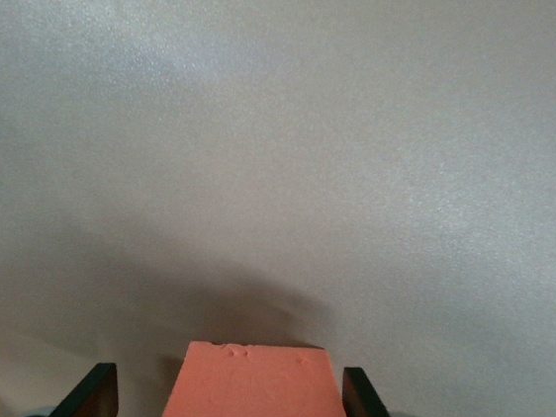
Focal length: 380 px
**Question:** What's the distance from the claw tips to the orange cube at (253, 411)?
**Answer:** 1.4 inches, roughly.

